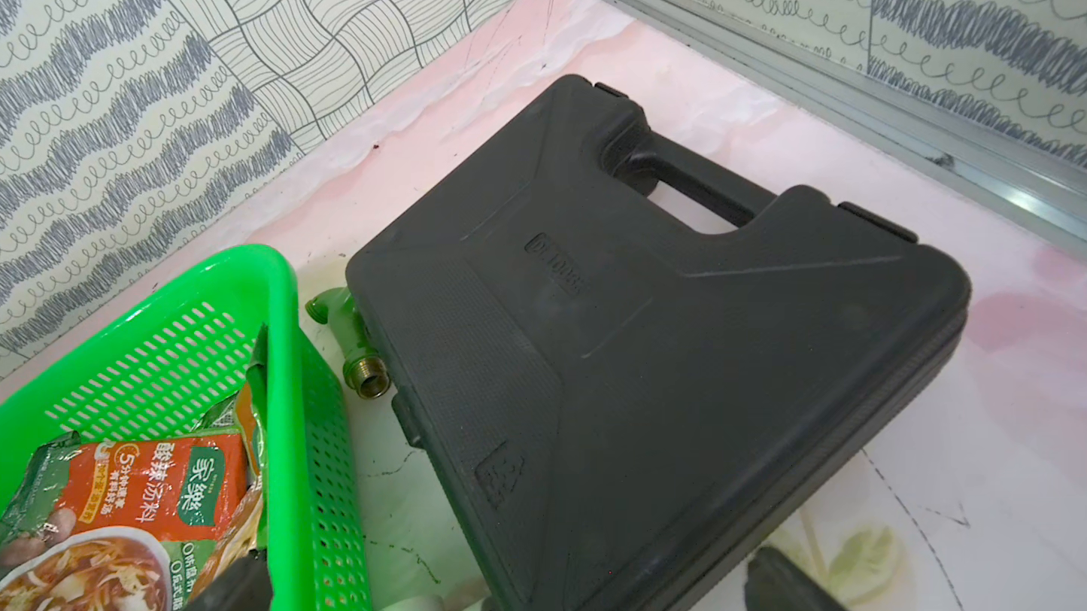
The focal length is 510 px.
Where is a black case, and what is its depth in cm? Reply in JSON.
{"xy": [645, 376], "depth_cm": 18.5}
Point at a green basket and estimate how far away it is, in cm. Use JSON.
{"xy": [138, 382], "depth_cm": 32.5}
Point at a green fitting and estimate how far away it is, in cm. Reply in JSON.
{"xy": [334, 304], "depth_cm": 35.7}
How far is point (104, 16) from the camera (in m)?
0.454
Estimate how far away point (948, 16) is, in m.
0.282
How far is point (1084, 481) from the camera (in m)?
0.169
